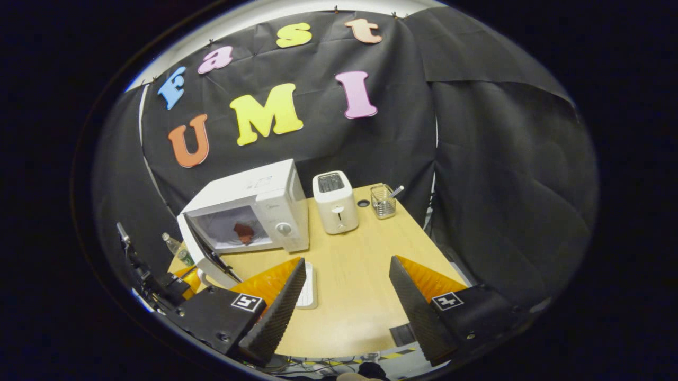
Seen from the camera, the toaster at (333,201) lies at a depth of 51cm.
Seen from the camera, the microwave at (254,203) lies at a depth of 43cm.
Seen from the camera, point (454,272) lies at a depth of 34cm.
